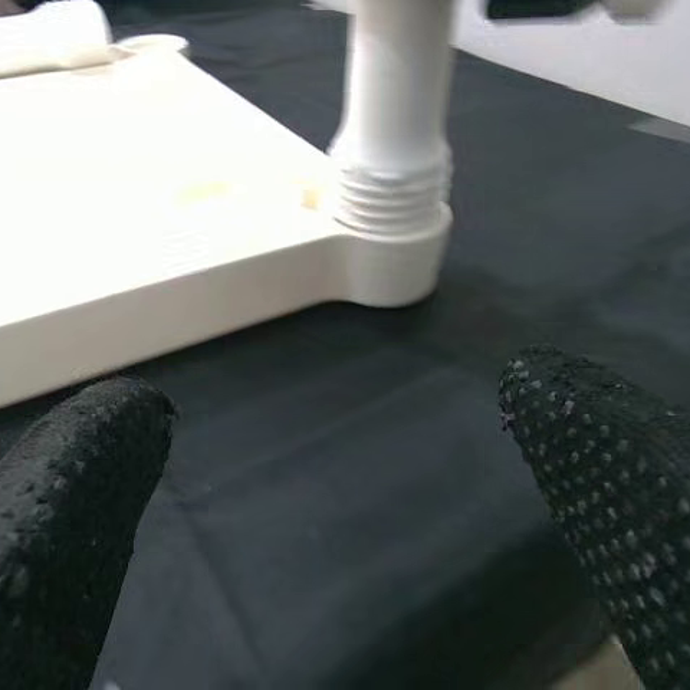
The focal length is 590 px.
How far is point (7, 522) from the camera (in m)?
0.060
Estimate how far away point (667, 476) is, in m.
0.066
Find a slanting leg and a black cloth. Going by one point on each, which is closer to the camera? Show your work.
Slanting leg: at (391, 151), depth ≈ 23.1 cm
Black cloth: at (347, 532), depth ≈ 19.3 cm
Depths: 19.3 < 23.1
Closer to the camera: black cloth
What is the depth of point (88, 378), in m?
0.237
